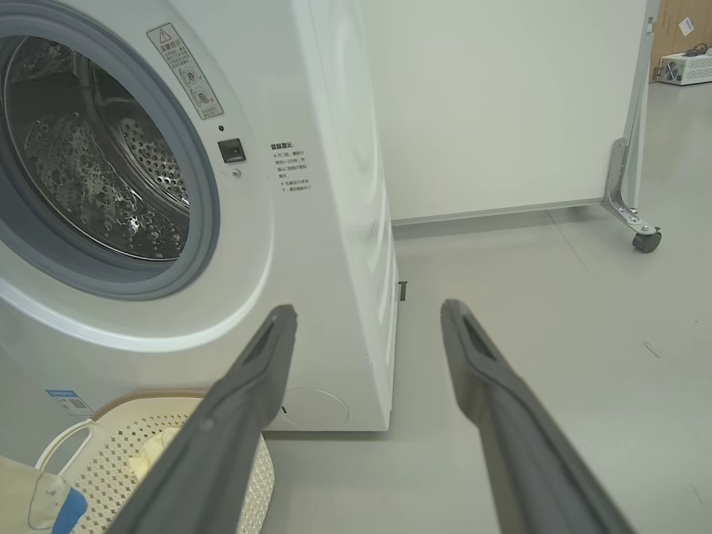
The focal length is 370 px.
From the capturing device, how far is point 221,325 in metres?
0.508

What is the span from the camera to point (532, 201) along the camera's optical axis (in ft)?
3.425

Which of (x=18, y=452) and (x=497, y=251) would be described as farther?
(x=497, y=251)

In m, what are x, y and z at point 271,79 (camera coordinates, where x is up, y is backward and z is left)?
(0.160, -0.328, 0.073)

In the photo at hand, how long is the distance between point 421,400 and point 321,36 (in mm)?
569

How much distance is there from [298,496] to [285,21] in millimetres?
603

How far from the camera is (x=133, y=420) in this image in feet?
1.955

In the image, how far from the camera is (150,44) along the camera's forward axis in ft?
1.131

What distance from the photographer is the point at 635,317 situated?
0.728 m

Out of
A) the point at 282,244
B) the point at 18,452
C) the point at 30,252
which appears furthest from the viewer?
the point at 18,452

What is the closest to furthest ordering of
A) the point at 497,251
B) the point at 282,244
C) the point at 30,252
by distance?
the point at 282,244
the point at 30,252
the point at 497,251

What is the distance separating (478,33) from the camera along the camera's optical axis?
2.794ft

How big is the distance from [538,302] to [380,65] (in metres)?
0.675

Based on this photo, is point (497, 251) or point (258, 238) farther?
point (497, 251)

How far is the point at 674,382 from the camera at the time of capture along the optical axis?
0.586m

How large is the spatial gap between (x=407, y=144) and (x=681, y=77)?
234.9cm

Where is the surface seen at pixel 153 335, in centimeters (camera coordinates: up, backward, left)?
(-10.2, -54.8, 30.3)

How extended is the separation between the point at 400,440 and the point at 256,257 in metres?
0.390

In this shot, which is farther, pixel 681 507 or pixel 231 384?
pixel 681 507

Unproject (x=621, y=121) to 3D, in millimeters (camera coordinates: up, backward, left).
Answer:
(370, -912, -672)

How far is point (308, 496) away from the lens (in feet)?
1.777

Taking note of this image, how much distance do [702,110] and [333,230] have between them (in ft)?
7.823

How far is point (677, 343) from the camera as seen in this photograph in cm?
65.0
